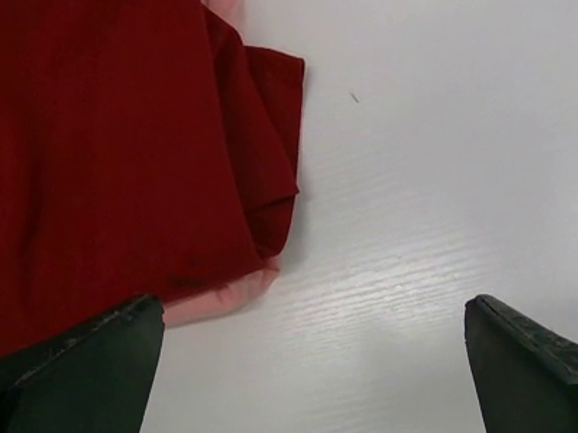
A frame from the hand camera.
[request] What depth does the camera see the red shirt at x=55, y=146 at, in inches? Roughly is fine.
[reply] 12
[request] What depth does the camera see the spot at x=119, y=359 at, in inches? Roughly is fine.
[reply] 5
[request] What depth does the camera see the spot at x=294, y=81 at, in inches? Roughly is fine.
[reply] 13
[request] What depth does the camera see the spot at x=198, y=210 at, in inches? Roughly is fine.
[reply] 11
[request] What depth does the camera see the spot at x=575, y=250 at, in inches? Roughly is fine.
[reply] 11
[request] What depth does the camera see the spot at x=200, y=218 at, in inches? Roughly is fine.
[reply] 11
